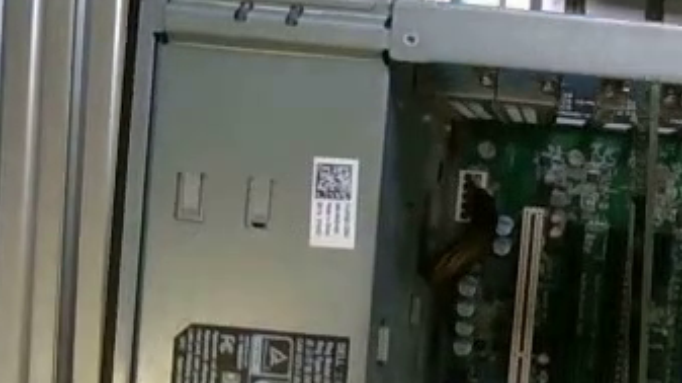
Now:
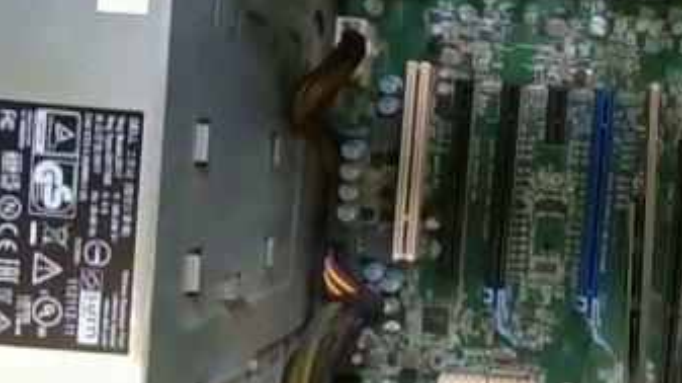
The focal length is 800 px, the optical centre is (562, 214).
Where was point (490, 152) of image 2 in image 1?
[595, 288]
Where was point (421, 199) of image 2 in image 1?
[533, 335]
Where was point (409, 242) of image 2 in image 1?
[523, 376]
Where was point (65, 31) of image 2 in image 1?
[279, 264]
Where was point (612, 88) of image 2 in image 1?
out of view
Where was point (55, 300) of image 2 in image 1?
out of view
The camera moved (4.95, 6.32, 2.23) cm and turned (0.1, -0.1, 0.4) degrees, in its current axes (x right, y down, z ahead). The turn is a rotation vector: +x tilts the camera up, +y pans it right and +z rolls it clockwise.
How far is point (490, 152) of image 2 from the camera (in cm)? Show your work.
Same point in image 1: (595, 288)
Lens distortion: small
Without the rotation = (595, 288) rotated by (-0.1, 0.1, -0.4) degrees = (597, 289)
Disparity in y = 289 - 152 = 137 px
Pixels from centre = 289 - 214 = 75 px
Depth = (focal length · move down - pixels from centre · move ahead) / disparity = (800 · 6.32 - 75 · 2.23) / 137 = (5056 - 167.25) / 137 = 4888.75 / 137 = 35.7 cm
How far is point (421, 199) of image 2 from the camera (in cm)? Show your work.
Same point in image 1: (533, 335)
Lens distortion: small
Without the rotation = (533, 335) rotated by (-0.1, 0.1, -0.4) degrees = (535, 337)
Disparity in y = 337 - 199 = 138 px
Pixels from centre = 337 - 214 = 123 px
Depth = (focal length · move down - pixels from centre · move ahead) / disparity = (800 · 6.32 - 123 · 2.23) / 138 = (5056 - 274.29) / 138 = 4781.71 / 138 = 34.7 cm
